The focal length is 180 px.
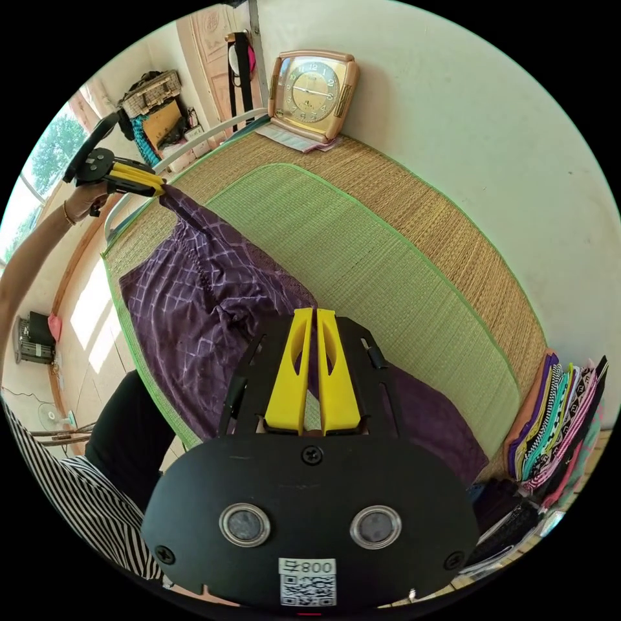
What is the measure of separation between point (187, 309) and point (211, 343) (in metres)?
0.083

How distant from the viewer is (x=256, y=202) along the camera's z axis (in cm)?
35.2

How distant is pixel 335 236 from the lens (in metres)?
0.331

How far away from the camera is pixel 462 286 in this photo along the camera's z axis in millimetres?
310

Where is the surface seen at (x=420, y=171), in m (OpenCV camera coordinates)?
(0.300, -0.402, 0.353)

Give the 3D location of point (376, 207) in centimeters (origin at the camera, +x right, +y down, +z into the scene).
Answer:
(14.2, -24.2, 34.6)

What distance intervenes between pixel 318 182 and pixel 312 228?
145 millimetres

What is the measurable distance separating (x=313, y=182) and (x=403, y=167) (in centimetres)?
27.8

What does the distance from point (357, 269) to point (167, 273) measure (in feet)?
1.276

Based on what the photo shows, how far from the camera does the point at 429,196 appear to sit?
1.154 ft

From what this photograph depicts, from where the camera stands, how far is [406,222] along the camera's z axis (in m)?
0.336

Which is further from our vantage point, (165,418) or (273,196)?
(273,196)

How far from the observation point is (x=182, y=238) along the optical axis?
1.064ft

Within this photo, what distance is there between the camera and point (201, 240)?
1.041ft

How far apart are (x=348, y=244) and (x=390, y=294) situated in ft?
0.402

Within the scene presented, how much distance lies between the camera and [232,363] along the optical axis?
0.884 ft

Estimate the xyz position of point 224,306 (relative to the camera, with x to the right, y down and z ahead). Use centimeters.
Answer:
(-14.9, -1.7, 28.7)

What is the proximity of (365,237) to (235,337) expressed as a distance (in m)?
0.303

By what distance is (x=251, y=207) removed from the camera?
1.144 ft
